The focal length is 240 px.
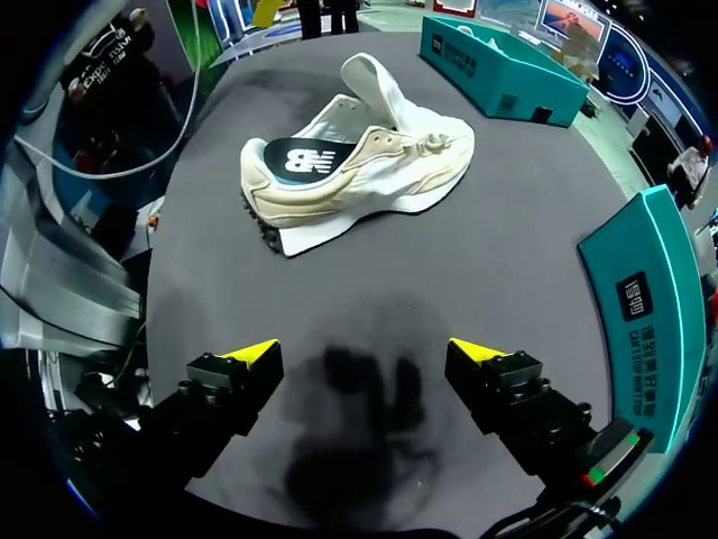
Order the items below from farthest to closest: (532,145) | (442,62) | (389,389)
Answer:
(442,62) > (532,145) > (389,389)

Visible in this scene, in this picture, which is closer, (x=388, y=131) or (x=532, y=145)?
(x=388, y=131)

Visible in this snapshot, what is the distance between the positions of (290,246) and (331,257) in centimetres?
4.6

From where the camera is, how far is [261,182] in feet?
0.577

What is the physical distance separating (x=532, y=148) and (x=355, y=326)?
429mm

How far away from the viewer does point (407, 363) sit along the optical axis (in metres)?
0.207

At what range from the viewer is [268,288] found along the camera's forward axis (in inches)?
9.50

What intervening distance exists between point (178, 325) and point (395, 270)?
0.276m

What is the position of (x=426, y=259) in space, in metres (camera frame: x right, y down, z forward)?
(0.067, 0.002, 0.248)

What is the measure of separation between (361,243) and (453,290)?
11.1 centimetres

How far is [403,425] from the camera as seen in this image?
18.2 cm

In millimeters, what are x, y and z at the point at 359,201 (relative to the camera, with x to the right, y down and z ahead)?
(-4, -54, 224)

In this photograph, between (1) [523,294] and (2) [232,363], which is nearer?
(2) [232,363]

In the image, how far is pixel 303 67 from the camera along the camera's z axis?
1.554ft

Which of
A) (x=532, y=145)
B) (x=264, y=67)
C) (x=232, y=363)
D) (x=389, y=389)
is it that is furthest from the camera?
(x=264, y=67)

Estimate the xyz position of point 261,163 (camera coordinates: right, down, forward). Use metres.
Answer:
(-0.082, -0.076, 0.169)

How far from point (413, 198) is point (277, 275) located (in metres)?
0.171

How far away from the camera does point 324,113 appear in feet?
0.672

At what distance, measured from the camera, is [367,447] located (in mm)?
174

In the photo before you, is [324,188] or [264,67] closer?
[324,188]

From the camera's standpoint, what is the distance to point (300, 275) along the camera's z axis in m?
0.246

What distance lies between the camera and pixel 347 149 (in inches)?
9.14

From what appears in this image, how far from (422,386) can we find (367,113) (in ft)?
0.915
